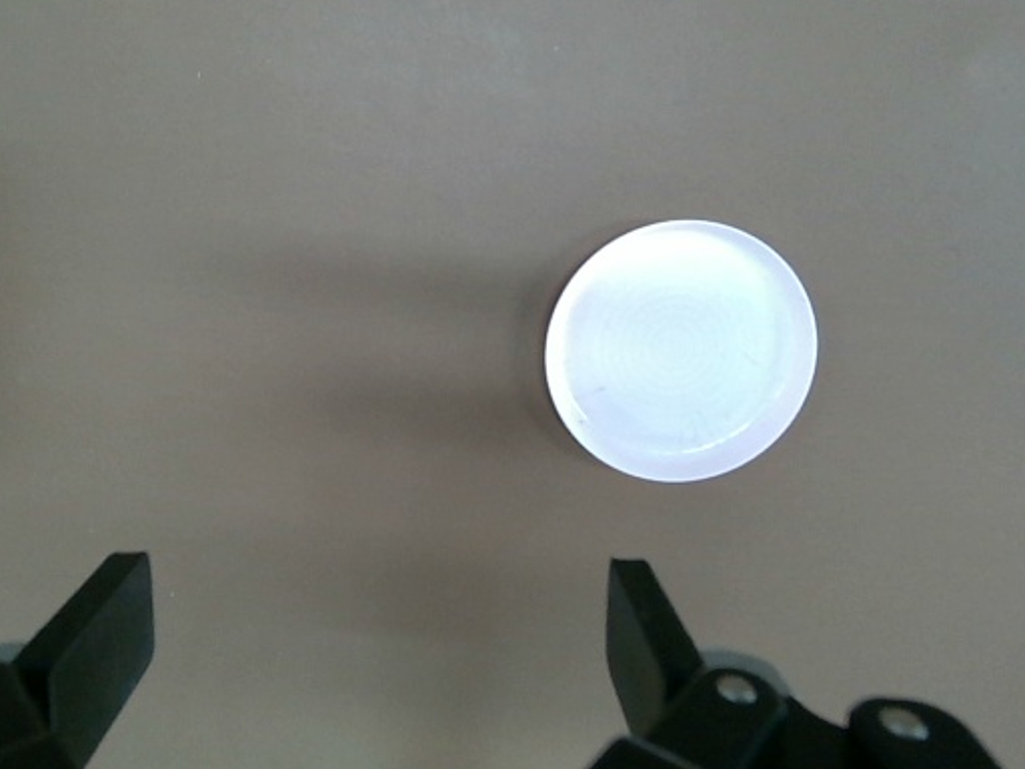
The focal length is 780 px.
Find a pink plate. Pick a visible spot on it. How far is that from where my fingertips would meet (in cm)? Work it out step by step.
Where the fingertips would meet: pixel (388, 577), depth ≈ 16.4 cm
Pink plate: pixel (683, 349), depth ≈ 54.3 cm
Ahead = object depth - fingertip depth = 54.3 - 16.4 = 37.9 cm
Right of the fingertips ≈ 18.2 cm
Down from the fingertips ≈ -2.2 cm
Total distance = √(ahead² + right² + down²) = √(37.9² + 18.2² + (-2.2)²) = 42.1 cm
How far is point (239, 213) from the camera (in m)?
0.54
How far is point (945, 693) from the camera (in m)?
0.59
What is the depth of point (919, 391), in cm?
54.8
